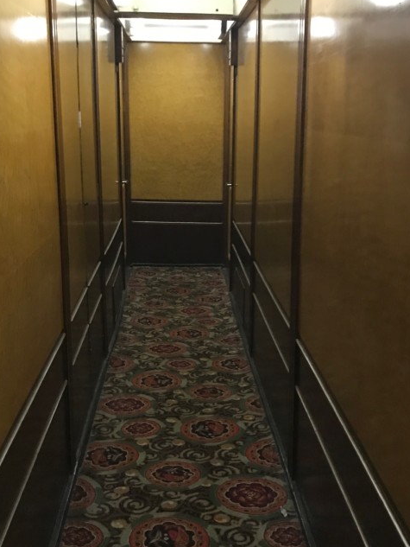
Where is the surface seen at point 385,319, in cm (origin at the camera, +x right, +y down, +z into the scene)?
(42, 11, 153)

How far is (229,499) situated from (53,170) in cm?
144

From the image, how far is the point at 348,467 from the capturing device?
1.85 meters

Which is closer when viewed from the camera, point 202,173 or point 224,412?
point 224,412

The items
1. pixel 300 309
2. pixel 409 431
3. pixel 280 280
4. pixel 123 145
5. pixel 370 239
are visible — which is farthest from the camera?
pixel 123 145

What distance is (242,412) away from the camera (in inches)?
133

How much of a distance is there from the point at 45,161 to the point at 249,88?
226 cm

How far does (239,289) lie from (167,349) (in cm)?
90

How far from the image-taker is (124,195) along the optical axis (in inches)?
236

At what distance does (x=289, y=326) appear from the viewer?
8.79ft

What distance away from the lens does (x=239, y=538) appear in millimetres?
2355

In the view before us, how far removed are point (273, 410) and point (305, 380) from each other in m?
0.82

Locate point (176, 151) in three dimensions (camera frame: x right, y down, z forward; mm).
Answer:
(-266, -1131, 6116)

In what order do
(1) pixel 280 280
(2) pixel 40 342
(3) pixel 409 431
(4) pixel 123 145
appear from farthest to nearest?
(4) pixel 123 145, (1) pixel 280 280, (2) pixel 40 342, (3) pixel 409 431

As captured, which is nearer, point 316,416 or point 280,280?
point 316,416

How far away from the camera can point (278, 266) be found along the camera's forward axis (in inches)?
119

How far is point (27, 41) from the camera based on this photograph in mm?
1986

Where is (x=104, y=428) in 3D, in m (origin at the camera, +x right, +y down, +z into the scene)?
(-0.49, 0.75, 3.19)

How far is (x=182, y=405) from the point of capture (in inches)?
135

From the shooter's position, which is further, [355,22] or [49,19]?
[49,19]

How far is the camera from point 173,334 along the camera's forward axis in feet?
14.8

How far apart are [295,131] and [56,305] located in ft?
3.69

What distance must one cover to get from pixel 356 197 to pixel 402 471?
0.72 m
